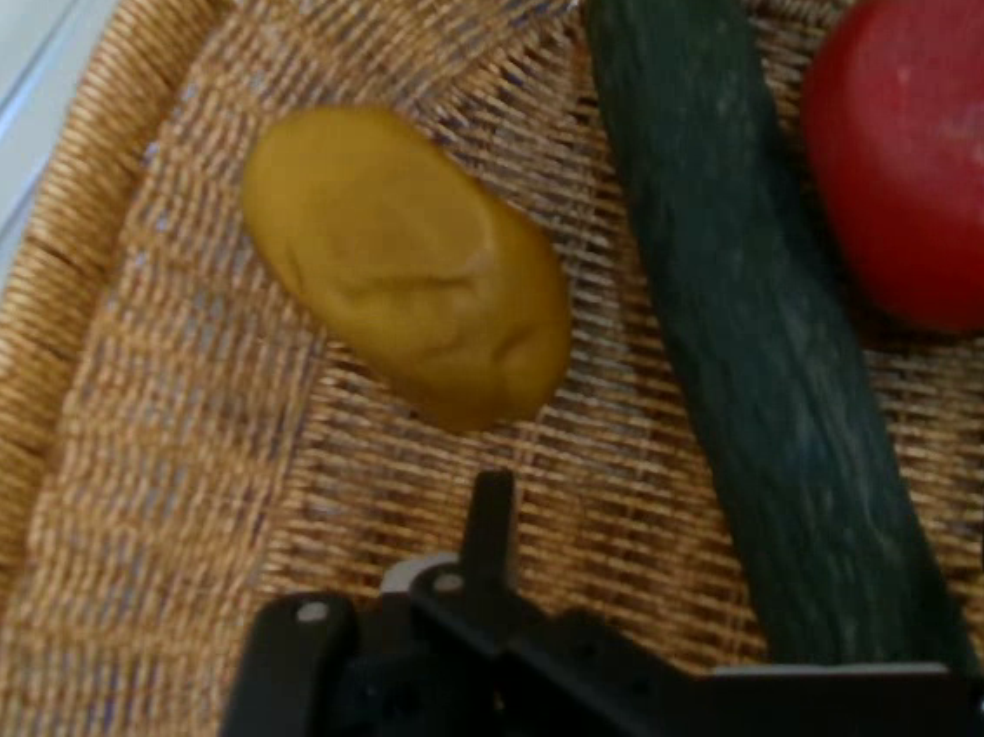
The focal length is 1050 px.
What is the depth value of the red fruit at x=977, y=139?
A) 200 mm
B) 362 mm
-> A)
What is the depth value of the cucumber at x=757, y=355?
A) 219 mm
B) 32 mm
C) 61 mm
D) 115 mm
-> A)
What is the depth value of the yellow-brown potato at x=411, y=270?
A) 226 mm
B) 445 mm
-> A)
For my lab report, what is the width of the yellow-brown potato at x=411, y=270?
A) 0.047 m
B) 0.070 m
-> A)
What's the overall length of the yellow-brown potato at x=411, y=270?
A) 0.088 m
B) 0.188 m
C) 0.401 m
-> A)
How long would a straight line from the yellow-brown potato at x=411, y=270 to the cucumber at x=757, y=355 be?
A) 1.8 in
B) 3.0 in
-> B)
